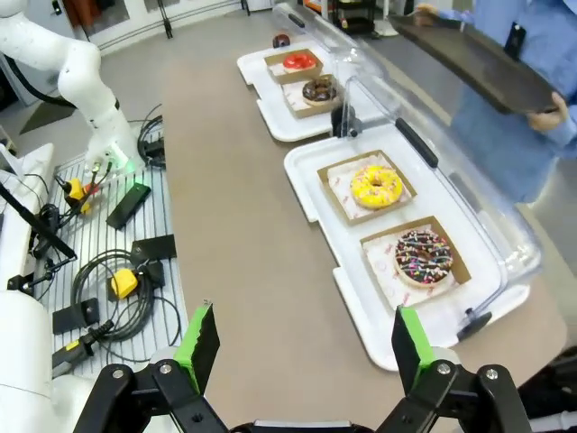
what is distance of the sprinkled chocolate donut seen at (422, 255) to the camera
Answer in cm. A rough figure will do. 49 cm
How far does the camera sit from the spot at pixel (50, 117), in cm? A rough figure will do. 273 cm
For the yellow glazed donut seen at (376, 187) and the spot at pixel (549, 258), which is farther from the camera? the spot at pixel (549, 258)
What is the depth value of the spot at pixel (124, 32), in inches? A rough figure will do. 130 in
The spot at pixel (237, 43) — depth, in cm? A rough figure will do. 294 cm
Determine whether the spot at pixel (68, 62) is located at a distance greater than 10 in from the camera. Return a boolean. true
